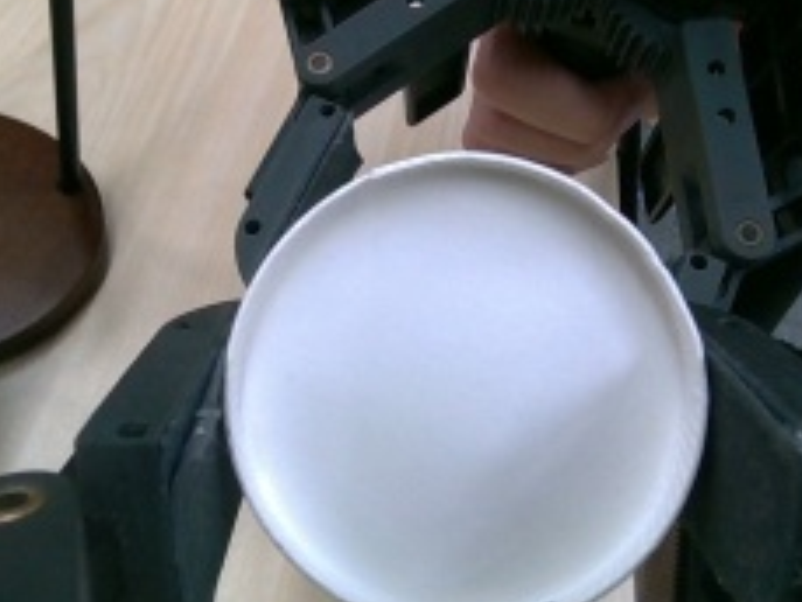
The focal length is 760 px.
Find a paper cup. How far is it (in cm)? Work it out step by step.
Position in the image: (467, 386)
Edges: (225, 393), (705, 393)
Apparent size = 705 − 225 = 480 px
Real size ≈ 5.2 cm
Depth = focal length × real size ÷ apparent size = 760 × 5.2 ÷ 480 = 8.2 cm
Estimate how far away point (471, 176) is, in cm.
8.4
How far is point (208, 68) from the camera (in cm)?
32.9
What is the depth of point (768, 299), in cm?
47.9
